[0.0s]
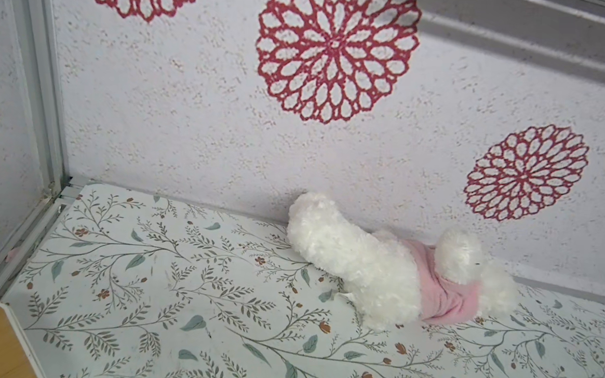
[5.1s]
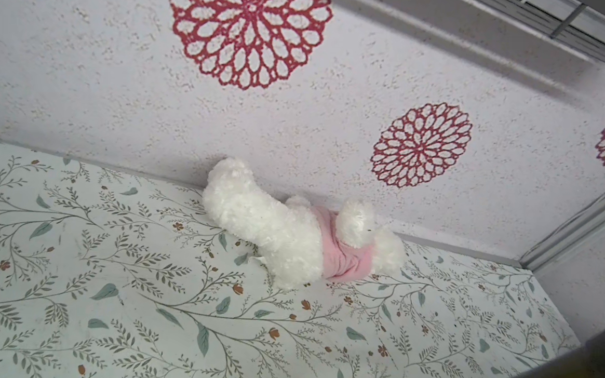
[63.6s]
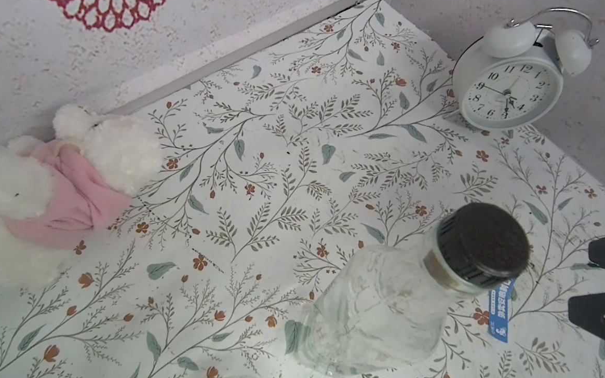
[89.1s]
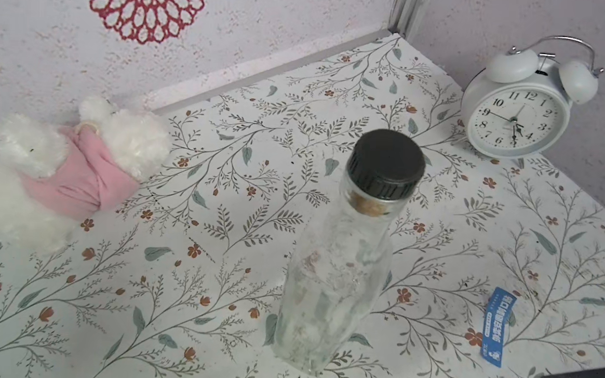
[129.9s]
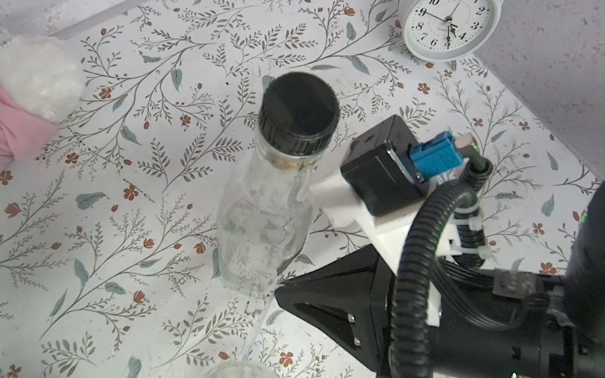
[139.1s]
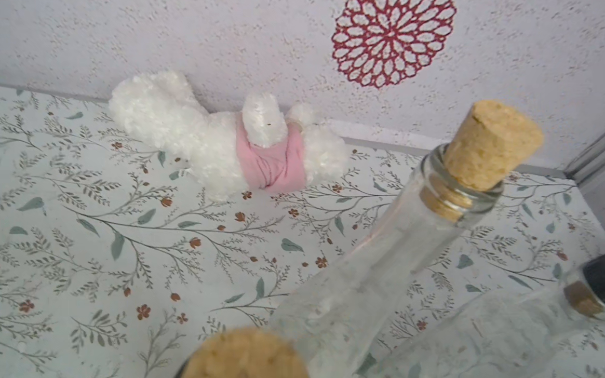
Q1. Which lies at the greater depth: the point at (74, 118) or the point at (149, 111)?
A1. The point at (74, 118).

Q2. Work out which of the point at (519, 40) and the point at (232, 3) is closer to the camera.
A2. The point at (232, 3).

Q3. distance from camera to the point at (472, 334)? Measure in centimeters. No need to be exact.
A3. Around 27 centimetres.

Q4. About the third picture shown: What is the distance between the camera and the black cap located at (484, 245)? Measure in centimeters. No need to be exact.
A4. Around 14 centimetres.

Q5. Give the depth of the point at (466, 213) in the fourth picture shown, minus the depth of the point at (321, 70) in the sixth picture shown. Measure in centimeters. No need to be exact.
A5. -12 centimetres.

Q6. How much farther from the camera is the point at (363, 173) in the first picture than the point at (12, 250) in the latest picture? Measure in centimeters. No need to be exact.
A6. 21 centimetres.

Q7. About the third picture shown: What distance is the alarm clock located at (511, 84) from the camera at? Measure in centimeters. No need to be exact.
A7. Around 47 centimetres.

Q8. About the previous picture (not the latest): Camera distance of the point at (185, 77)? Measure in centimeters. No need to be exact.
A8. Around 43 centimetres.

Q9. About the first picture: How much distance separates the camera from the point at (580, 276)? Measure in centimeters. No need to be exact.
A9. Around 73 centimetres.

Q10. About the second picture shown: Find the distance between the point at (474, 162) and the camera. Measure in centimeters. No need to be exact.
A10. Around 70 centimetres.

